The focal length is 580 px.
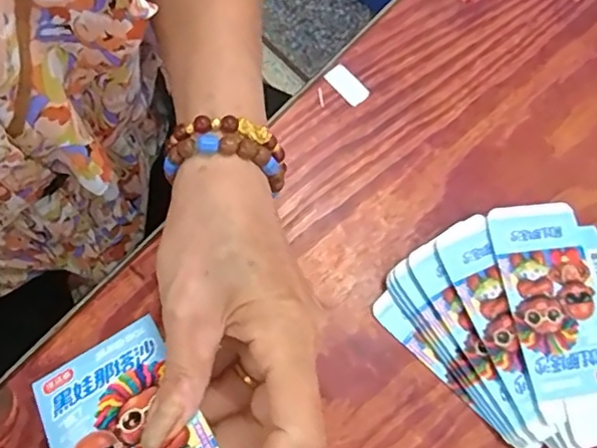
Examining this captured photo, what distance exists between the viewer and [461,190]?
0.422 m

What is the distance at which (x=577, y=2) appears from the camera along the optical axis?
18.84 inches

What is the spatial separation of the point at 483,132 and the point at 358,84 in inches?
3.75

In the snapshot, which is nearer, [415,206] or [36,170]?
[36,170]

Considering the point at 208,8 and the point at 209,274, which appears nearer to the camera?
the point at 209,274

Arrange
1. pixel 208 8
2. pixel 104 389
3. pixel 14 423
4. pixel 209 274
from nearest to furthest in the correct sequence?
1. pixel 209 274
2. pixel 104 389
3. pixel 208 8
4. pixel 14 423

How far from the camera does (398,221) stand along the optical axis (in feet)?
1.342

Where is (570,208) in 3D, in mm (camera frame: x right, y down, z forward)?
(179, -10, 414)

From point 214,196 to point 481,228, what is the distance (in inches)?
8.59

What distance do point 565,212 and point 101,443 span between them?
327 mm

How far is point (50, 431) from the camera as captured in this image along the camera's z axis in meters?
0.246

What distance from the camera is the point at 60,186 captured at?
1.261 ft

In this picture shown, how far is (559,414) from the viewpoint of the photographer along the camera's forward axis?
0.367m

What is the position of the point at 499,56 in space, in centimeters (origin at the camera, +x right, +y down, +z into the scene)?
(14.7, -12.4, 45.7)

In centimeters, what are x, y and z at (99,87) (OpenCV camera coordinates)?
(-10.3, -7.1, 29.1)

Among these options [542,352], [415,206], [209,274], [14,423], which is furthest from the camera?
[415,206]

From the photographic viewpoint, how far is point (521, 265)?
38.9 centimetres

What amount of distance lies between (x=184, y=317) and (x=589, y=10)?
419 millimetres

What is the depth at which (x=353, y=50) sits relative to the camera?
44.1cm

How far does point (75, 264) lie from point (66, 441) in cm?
19.9

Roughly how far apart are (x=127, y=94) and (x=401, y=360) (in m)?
0.237

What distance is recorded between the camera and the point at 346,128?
16.66 inches

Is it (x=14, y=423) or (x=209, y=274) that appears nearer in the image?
(x=209, y=274)
